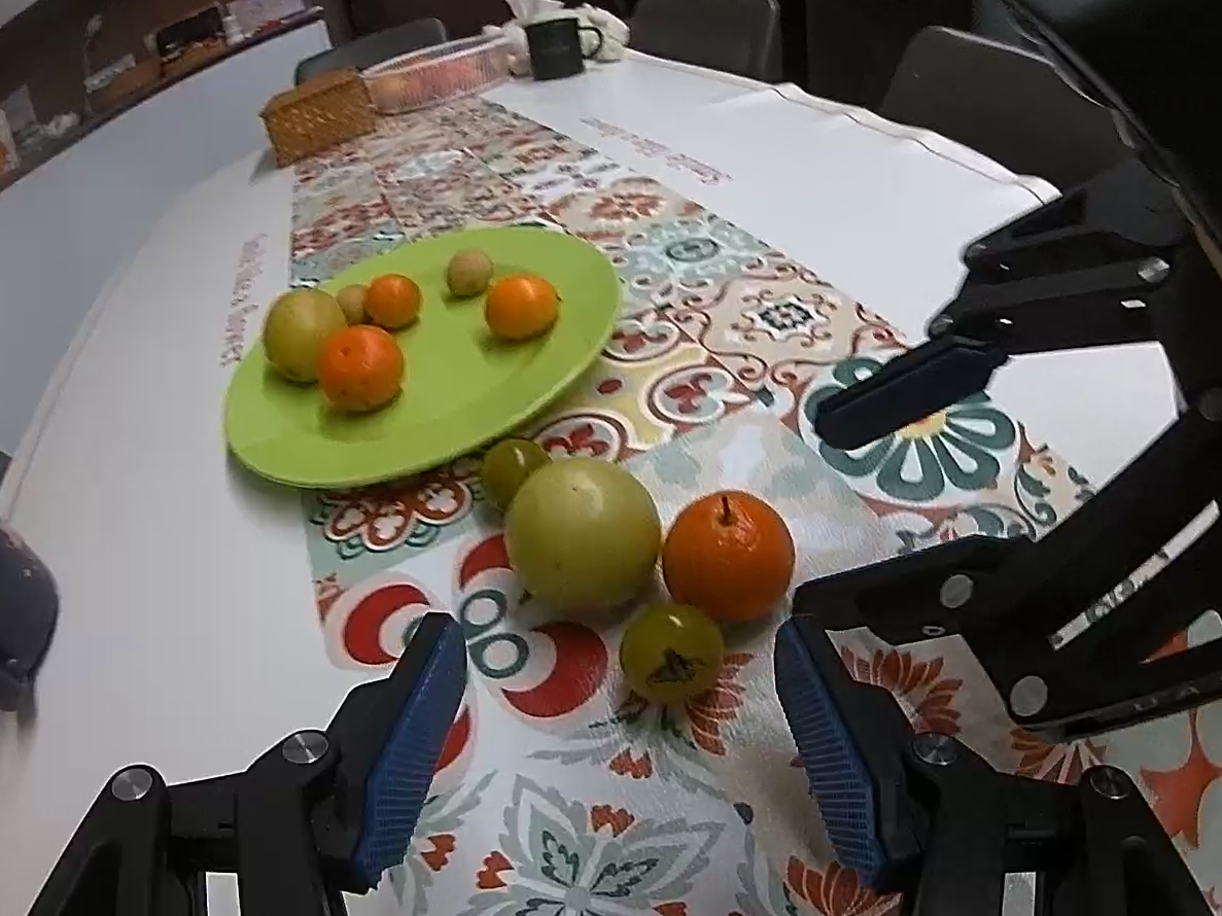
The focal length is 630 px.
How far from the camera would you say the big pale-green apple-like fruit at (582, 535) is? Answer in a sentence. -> The big pale-green apple-like fruit at (582, 535) sits 178 millimeters from the camera.
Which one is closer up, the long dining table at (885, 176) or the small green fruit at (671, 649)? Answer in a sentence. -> Of the long dining table and the small green fruit at (671, 649), the shallower in depth is the small green fruit.
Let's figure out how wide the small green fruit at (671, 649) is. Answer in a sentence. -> The breadth of the small green fruit at (671, 649) is about 29 millimeters.
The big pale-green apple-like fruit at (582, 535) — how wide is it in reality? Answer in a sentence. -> The big pale-green apple-like fruit at (582, 535) is approximately 47 millimeters in width.
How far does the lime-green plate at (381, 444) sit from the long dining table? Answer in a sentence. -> The Euclidean distance from the long dining table to the lime-green plate measures 417 millimeters.
